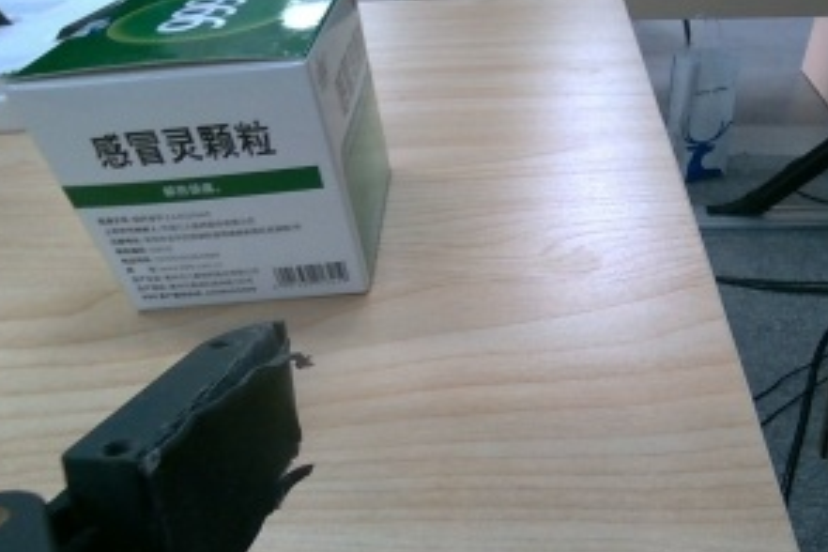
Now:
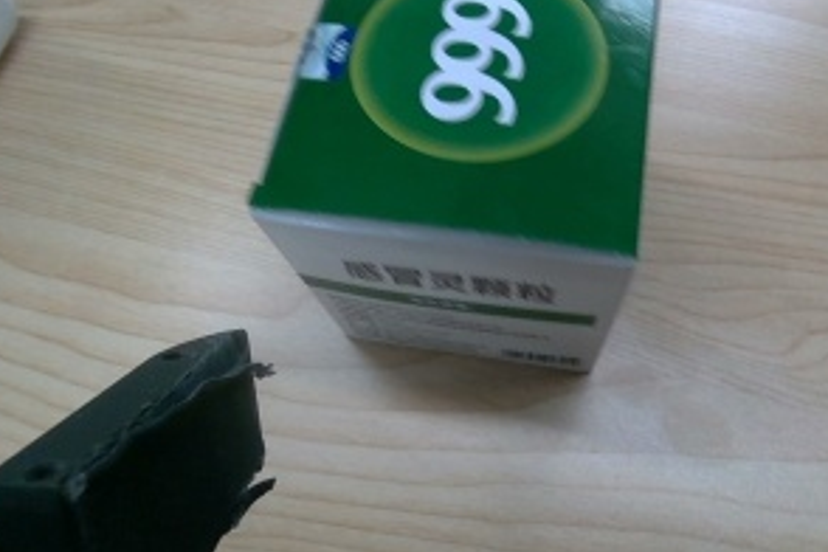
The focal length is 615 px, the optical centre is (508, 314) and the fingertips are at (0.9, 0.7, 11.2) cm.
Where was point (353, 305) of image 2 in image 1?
[123, 232]
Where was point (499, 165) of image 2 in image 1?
[208, 38]
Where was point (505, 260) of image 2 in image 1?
[211, 87]
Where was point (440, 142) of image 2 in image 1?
[167, 37]
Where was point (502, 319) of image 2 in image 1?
[249, 201]
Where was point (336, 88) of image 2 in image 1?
[92, 37]
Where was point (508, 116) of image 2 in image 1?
[219, 25]
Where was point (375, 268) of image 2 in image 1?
[119, 142]
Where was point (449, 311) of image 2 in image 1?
[201, 201]
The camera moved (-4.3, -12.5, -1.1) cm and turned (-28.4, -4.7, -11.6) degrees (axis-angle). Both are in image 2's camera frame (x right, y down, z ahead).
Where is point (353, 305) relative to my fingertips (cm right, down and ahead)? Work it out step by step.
Same point in image 1: (123, 232)
Lens distortion: small
With the camera's turn undone = (123, 232) rotated by (28.4, 4.7, 11.6) degrees = (167, -212)
Disparity in y = -212 - 305 = -517 px
Pixels from centre = -212 - 314 = -526 px
Depth = (focal length * move down - pixels from centre * move ahead) / disparity = (615 * (-12.5) - (-526) * (-1.1)) / (-517) = (-7687.5 - 578.6) / (-517) = -8266.1 / (-517) = 16.0 cm
Right of the camera = (x - centre x) * depth / focal length = (353 - 508) * 16.0 / 615 = -4.0 cm
Down from the camera = (y - centre y) * depth / focal length = (305 - 314) * 16.0 / 615 = -0.2 cm
From the fingertips = (right, down, depth) - fingertips = (-4.0, -0.2, 16.0) - (0.9, 0.7, 11.2) = (-4.9, -0.9, 4.8) cm
Would the fingertips close on that exact spot? no
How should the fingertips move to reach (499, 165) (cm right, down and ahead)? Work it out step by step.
Same point in image 1: (208, 38)
Lens distortion: small
With the camera's turn undone = (208, 38) rotated by (28.4, 4.7, 11.6) degrees = (261, -554)
Disparity in y = -554 - 165 = -719 px
Pixels from centre = -554 - 314 = -868 px
Depth = (focal length * move down - pixels from centre * move ahead) / disparity = (615 * (-12.5) - (-868) * (-1.1)) / (-719) = (-7687.5 - 954.8) / (-719) = -8642.3 / (-719) = 12.0 cm
Right of the camera = (x - centre x) * depth / focal length = (499 - 508) * 12.0 / 615 = -0.2 cm
Down from the camera = (y - centre y) * depth / focal length = (165 - 314) * 12.0 / 615 = -2.9 cm
From the fingertips = (right, down, depth) - fingertips = (-0.2, -2.9, 12.0) - (0.9, 0.7, 11.2) = (-1.1, -3.6, 0.8) cm
Would the fingertips close on that exact spot? no
